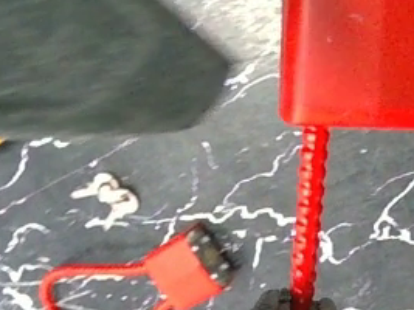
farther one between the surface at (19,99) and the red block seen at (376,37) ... red block seen at (376,37)
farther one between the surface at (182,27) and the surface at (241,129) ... surface at (241,129)
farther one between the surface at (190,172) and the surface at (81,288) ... surface at (81,288)
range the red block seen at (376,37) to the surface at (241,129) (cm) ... 17.9
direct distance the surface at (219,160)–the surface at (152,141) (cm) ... 3.5
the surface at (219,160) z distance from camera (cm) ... 31.0
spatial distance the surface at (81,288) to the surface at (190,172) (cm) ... 11.8
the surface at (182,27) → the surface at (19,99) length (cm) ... 2.3
